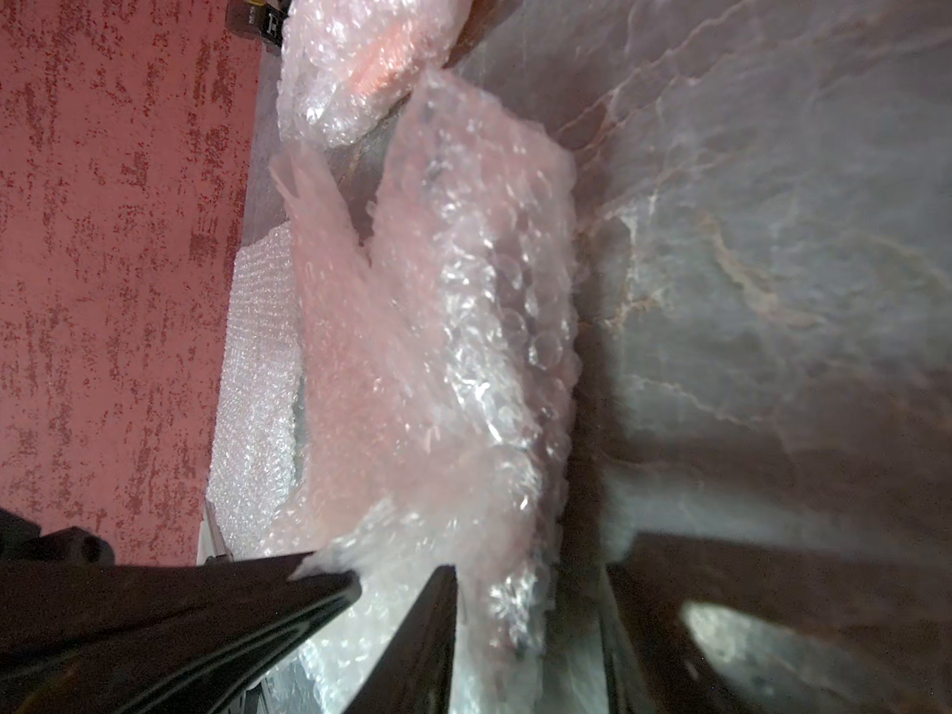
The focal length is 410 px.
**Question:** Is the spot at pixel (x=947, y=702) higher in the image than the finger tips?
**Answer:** No.

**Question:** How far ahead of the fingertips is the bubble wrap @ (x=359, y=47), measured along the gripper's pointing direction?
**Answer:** Around 13.4 cm forward.

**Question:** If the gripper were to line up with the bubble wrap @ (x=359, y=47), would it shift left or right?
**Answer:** I'm going with left.

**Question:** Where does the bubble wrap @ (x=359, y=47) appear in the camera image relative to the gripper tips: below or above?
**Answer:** The bubble wrap @ (x=359, y=47) appears above the gripper tips in the camera image.

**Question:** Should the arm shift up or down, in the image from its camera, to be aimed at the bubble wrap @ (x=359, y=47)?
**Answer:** Up.

